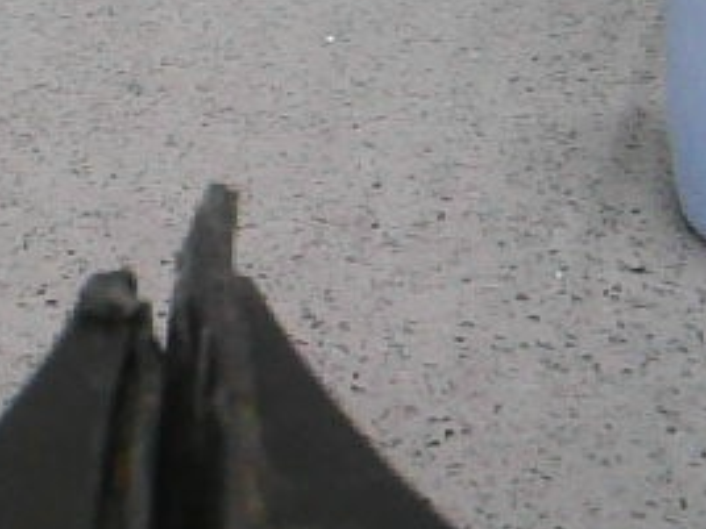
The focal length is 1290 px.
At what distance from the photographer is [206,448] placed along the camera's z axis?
0.315ft

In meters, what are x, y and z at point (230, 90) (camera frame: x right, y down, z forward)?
(-0.035, -0.050, 0.372)

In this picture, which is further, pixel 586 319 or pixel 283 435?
pixel 586 319

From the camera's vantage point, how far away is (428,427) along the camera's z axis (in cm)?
24.9

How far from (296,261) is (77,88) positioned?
111mm

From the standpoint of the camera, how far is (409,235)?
1.006 feet

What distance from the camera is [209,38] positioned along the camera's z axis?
40.4 centimetres

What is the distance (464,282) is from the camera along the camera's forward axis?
0.291 metres

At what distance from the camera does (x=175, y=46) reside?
1.309 ft

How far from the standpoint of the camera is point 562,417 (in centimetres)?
25.5

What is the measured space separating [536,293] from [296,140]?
0.087 meters

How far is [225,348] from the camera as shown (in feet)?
0.332

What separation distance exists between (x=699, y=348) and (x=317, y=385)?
0.625ft

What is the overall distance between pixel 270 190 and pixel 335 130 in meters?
0.038

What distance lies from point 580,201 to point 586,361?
0.218 ft

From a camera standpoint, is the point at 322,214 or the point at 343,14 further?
the point at 343,14

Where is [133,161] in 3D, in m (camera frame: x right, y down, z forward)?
(-0.057, -0.026, 0.331)

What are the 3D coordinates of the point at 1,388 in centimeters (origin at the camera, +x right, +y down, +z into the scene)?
(-6.7, 2.4, 24.9)

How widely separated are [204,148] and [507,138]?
3.20 inches

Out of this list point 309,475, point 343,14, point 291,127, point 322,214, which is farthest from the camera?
point 343,14

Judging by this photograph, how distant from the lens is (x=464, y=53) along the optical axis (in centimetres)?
40.1

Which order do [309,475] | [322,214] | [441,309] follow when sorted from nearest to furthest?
[309,475] → [441,309] → [322,214]

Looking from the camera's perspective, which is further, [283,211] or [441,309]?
[283,211]
